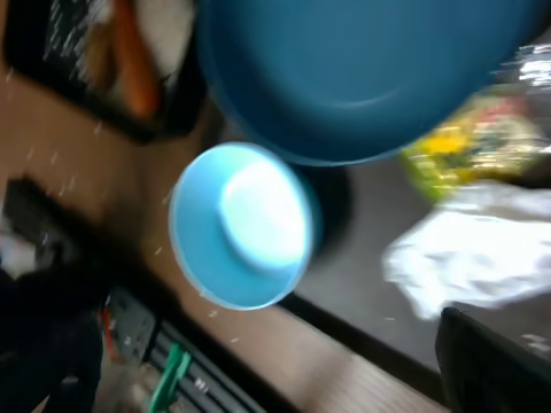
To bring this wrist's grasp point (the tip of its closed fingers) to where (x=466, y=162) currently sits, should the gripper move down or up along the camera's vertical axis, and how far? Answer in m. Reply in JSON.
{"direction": "up", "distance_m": 0.061}

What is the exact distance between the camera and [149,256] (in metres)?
0.38

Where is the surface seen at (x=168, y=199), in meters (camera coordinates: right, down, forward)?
(-0.105, -0.007, 0.363)

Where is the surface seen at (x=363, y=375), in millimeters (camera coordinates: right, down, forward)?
(66, 128, 282)

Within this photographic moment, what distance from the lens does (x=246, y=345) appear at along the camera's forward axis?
33.3 centimetres

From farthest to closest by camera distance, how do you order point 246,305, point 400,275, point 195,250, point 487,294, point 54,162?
point 54,162 → point 195,250 → point 246,305 → point 400,275 → point 487,294

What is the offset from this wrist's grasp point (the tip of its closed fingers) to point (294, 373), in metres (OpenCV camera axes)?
(0.017, 0.105, 0.217)

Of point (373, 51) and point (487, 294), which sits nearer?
point (487, 294)

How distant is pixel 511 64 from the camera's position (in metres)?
0.22

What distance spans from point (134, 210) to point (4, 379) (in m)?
0.34

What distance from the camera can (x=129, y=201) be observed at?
391 millimetres

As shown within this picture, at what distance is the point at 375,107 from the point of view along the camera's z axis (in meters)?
0.26

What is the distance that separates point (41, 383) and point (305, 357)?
0.26m

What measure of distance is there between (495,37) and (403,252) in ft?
0.45

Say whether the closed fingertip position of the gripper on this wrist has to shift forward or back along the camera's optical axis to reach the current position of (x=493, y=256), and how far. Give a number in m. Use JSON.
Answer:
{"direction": "forward", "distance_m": 0.125}

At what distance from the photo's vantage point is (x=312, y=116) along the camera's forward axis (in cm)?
27.6

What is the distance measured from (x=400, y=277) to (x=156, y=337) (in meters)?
0.24

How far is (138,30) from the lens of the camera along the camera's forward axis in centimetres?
35.0

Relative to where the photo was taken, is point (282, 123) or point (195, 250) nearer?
point (282, 123)

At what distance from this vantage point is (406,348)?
0.27 metres

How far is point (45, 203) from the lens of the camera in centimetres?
45.3

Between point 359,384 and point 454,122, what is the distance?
0.660 ft

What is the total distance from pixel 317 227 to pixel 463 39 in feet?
0.50

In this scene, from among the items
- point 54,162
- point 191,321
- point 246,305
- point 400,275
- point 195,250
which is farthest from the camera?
point 54,162

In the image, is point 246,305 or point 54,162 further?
point 54,162

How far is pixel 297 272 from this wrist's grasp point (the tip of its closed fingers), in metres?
0.16

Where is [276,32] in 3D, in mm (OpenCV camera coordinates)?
(0, -134, 286)
